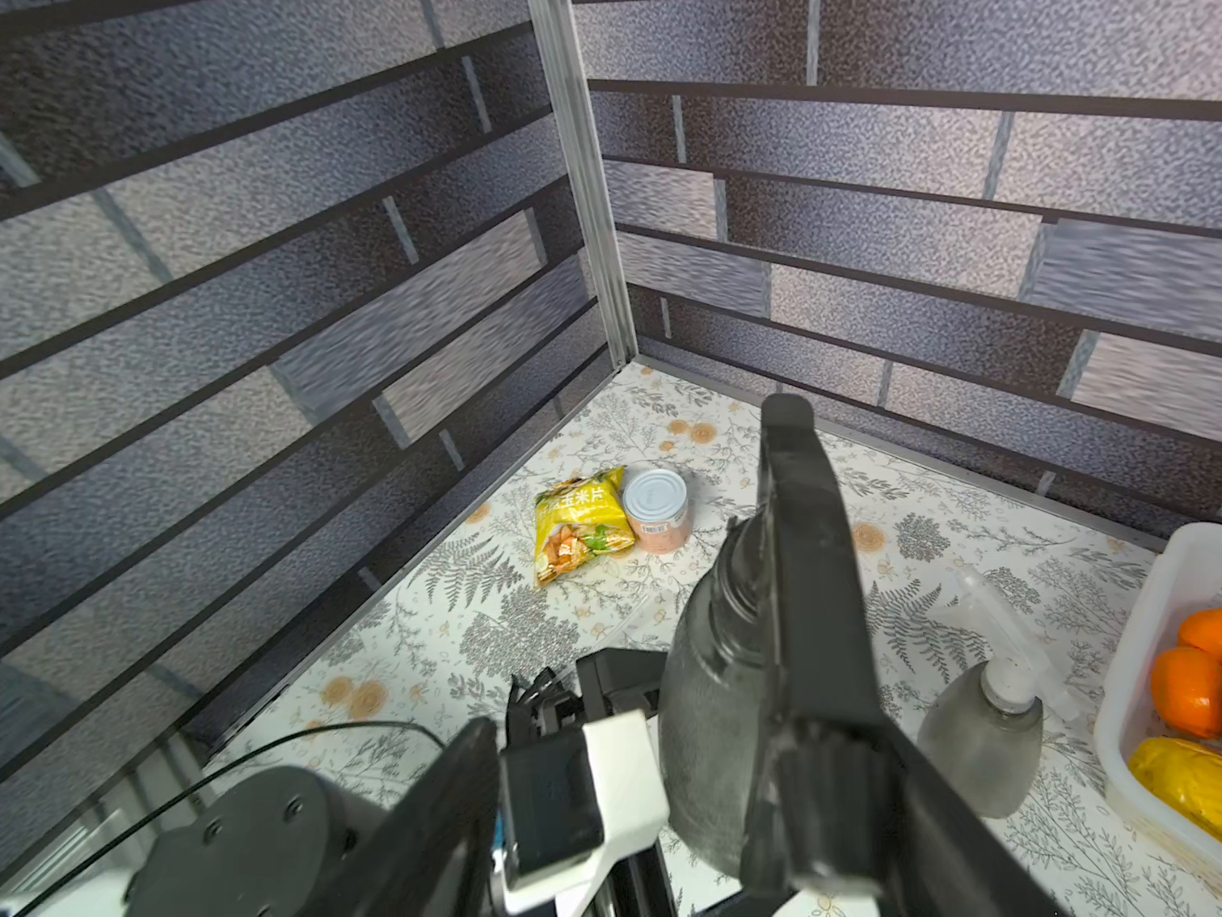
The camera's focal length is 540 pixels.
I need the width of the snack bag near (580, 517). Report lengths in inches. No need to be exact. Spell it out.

Four inches

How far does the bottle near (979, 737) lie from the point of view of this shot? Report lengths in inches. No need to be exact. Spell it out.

Fifteen inches

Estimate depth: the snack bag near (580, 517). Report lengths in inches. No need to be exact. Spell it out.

Twenty-five inches

